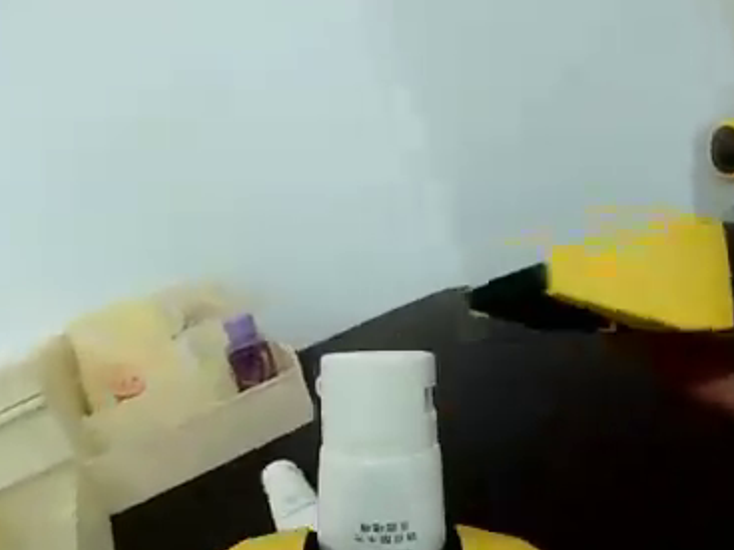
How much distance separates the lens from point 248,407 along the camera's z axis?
336mm

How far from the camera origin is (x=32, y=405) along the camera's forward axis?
9.27 inches

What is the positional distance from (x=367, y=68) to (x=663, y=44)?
1.479 feet

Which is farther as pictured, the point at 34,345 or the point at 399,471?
the point at 34,345

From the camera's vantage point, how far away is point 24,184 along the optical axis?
1.244ft

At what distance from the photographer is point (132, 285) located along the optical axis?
0.461 meters

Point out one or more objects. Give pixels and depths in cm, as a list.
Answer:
- black table (661, 501): 16.5 cm
- small white bottle (288, 497): 22.8 cm
- cream drawer organizer (94, 461): 26.2 cm

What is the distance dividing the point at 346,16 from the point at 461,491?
69.3 cm

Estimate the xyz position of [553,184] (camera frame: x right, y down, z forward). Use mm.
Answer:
(247, -129, 522)

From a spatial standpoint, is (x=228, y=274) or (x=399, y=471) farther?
(x=228, y=274)

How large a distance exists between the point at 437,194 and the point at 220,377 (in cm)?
47.9

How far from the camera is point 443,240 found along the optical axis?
2.377 ft

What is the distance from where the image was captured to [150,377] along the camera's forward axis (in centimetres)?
38.5

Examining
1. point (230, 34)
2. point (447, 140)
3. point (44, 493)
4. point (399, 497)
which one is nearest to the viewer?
point (399, 497)

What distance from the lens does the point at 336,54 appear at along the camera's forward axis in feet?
1.993

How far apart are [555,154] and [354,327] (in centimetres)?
38.2

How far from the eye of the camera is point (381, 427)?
8.8 centimetres

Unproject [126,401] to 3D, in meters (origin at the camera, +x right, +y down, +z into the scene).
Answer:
(-0.231, 0.112, 0.343)
